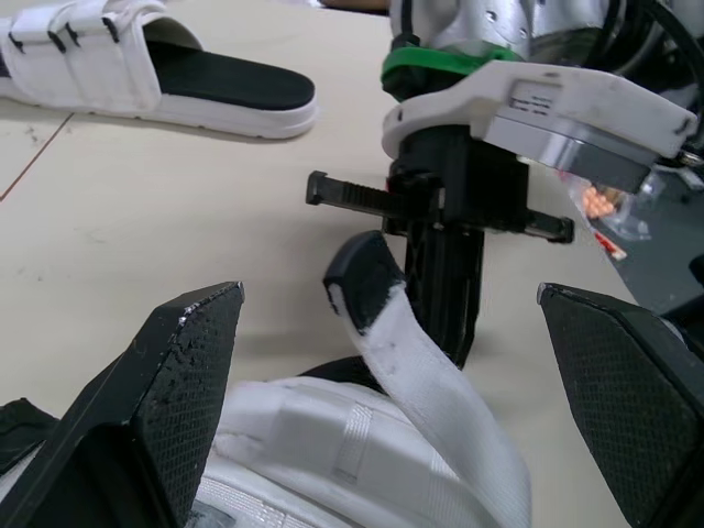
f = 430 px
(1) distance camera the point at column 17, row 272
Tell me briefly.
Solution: The camera sees the point at column 17, row 272 at a depth of 21.9 cm.
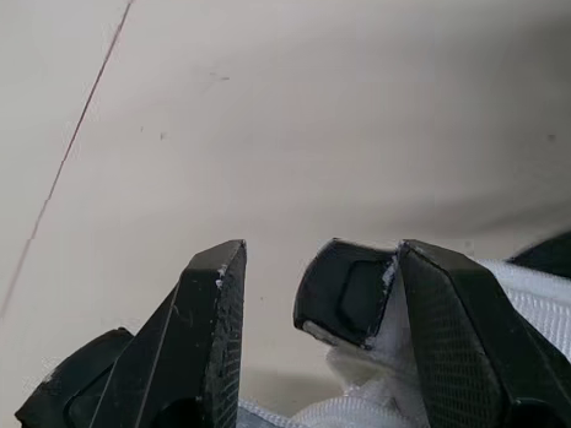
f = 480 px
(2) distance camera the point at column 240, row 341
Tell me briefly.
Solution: The camera sees the point at column 240, row 341 at a depth of 9.4 cm.
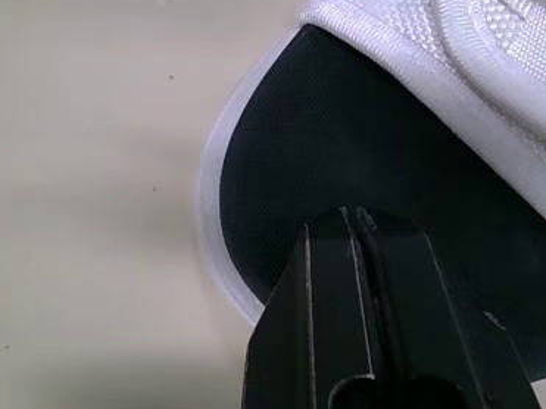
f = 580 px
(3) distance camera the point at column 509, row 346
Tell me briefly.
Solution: The camera sees the point at column 509, row 346 at a depth of 6.6 cm.
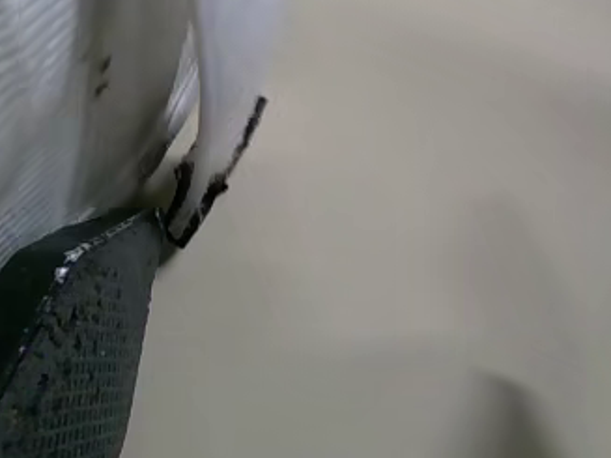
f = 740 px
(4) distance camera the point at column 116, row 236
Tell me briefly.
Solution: The camera sees the point at column 116, row 236 at a depth of 8.3 cm.
